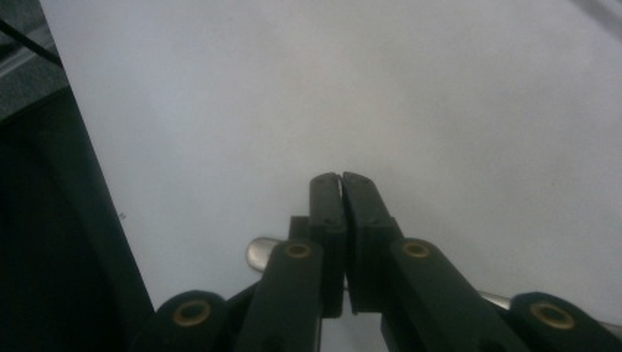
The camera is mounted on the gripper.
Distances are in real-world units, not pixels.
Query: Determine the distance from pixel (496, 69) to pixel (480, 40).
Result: Best guess: 16mm.
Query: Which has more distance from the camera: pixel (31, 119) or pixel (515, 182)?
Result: I think pixel (31, 119).
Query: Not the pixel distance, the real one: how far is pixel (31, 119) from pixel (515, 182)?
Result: They're about 383mm apart.
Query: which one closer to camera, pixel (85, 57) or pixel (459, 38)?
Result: Pixel (459, 38) is closer.
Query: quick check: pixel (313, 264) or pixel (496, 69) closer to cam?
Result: It's pixel (313, 264).
